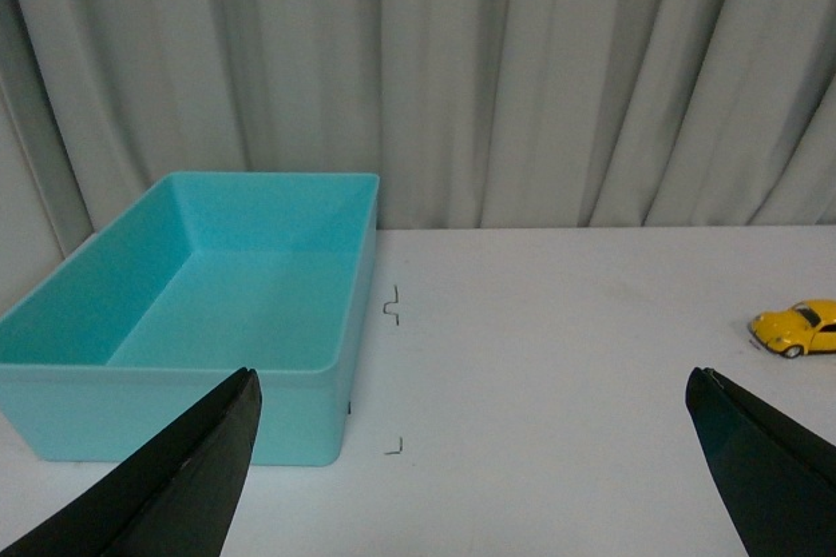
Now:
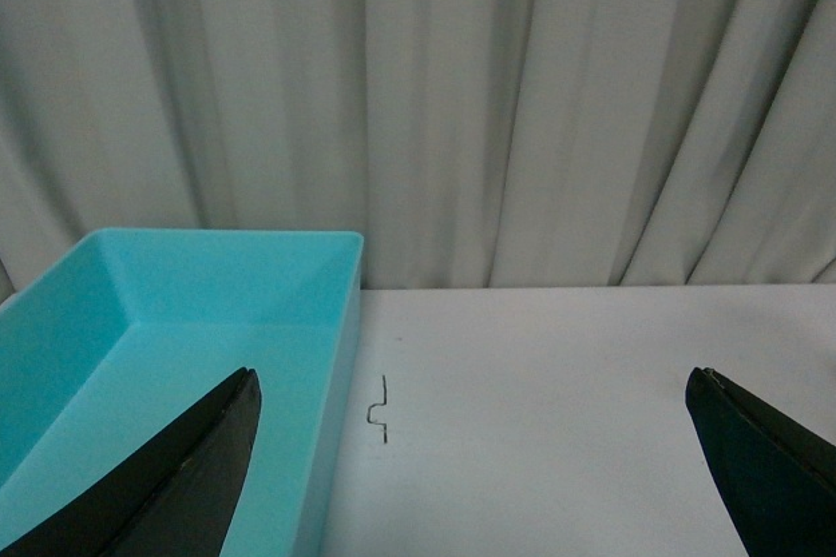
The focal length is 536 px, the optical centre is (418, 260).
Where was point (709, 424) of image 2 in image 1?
on the gripper
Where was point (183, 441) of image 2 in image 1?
on the gripper
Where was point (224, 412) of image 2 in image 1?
on the gripper
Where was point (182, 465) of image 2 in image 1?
on the gripper
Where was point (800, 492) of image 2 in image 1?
on the gripper
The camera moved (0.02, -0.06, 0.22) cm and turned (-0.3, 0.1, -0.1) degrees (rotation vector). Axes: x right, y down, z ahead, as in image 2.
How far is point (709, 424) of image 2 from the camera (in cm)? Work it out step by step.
Match in image 1: it moves with the camera, so can't triangulate
Depth by eye: about 9.4 cm
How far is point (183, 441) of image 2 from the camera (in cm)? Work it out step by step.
Match in image 1: it moves with the camera, so can't triangulate
Depth by eye: about 7.6 cm
